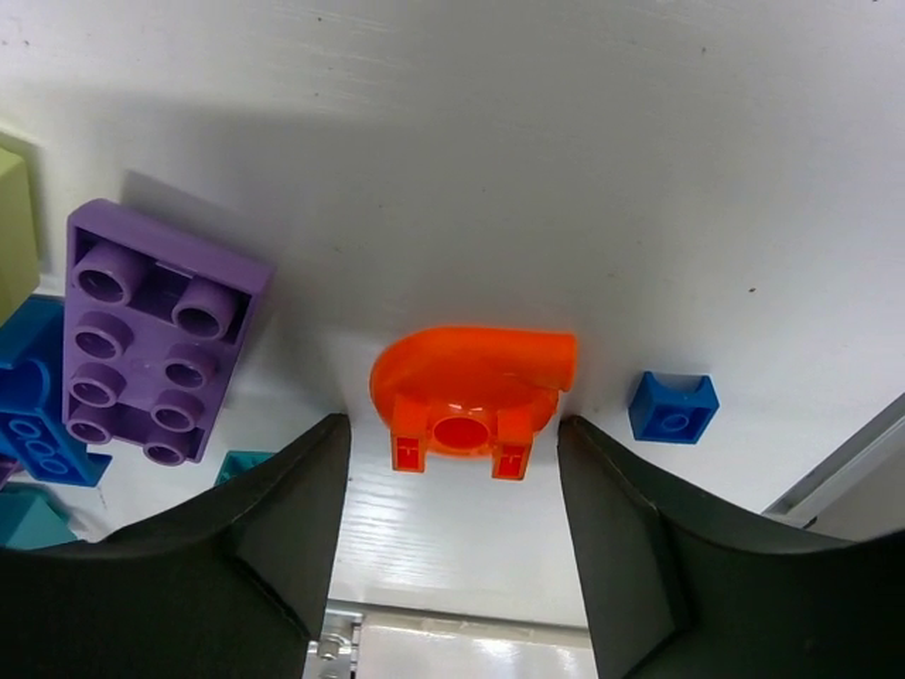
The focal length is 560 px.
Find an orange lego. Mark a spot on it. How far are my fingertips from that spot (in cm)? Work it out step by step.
Where the fingertips would meet: at (452, 427), depth ≈ 14.9 cm
Orange lego: at (460, 392), depth ≈ 12.7 cm
Forward = object depth - fingertip depth = 12.7 - 14.9 = -2.2 cm
Right of the fingertips ≈ 0.2 cm
Down from the fingertips ≈ -1.1 cm
Straight-line distance = sqrt(forward^2 + right^2 + down^2) = sqrt((-2.2)^2 + 0.2^2 + (-1.1)^2) = 2.5 cm
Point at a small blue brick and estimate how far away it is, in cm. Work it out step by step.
Position in the image: (665, 416)
Edge pixels: (631, 405), (714, 411)
Size in the image = sqrt((714 - 631)^2 + (411 - 405)^2) = 83 px
True size ≈ 1.9 cm
Distance = focal length * true size / size in the image = 560 * 1.9 / 83 = 12.8 cm
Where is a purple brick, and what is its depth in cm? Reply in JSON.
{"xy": [161, 300], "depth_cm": 10.2}
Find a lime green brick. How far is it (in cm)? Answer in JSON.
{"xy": [17, 225], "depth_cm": 10.0}
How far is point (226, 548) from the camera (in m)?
0.07
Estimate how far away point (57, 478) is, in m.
0.14
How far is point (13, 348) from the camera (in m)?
0.11
